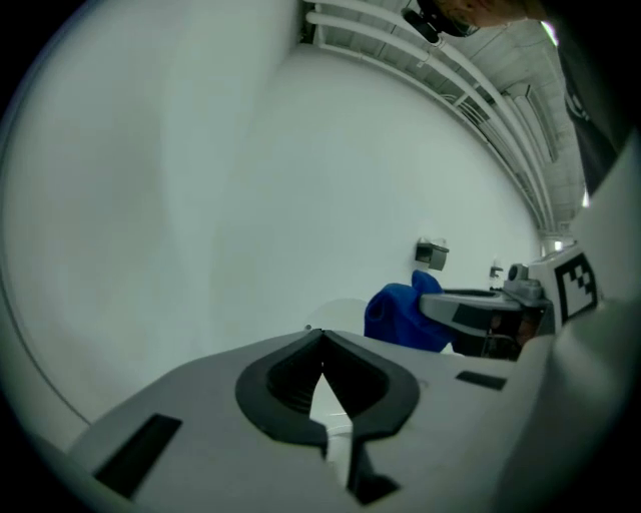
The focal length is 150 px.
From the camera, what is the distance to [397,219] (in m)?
0.752

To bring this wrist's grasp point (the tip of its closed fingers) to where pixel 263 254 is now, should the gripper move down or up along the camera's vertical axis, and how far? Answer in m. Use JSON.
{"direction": "up", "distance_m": 0.059}

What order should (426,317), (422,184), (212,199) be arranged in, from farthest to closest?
(422,184) → (212,199) → (426,317)

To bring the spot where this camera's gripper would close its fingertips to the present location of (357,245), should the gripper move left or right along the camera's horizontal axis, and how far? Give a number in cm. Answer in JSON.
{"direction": "right", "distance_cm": 16.9}

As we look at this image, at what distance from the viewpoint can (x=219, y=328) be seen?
0.613 meters

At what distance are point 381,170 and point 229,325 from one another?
1.099 metres

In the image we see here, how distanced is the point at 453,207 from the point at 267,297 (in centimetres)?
130.0

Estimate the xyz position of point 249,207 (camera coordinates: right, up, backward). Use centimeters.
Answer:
(-31.1, 21.4, -61.6)

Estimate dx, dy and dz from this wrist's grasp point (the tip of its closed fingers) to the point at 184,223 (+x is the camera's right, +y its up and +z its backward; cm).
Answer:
(-43.2, 15.5, -26.5)

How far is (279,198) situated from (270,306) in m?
0.488

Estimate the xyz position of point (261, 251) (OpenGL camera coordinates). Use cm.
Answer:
(-25.6, 1.9, -63.7)

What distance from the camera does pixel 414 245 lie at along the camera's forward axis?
783 mm

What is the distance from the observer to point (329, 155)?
667 mm

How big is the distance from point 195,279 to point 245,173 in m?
0.501

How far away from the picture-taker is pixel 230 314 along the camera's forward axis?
622mm

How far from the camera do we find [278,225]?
645 mm

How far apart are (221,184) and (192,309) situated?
525 millimetres

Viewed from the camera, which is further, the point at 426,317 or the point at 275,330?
the point at 275,330

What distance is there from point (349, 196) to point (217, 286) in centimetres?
74.2

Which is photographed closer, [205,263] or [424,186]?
[205,263]

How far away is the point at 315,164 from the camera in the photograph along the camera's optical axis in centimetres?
65.9

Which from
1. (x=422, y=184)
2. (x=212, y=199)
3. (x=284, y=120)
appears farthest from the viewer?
(x=422, y=184)

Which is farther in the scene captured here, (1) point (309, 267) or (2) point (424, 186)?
(2) point (424, 186)

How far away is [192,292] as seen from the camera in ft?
1.552

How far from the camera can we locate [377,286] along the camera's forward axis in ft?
2.468

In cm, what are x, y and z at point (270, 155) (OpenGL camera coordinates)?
(-23.2, 47.3, -61.7)

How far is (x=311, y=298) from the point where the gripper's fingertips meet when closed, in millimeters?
600
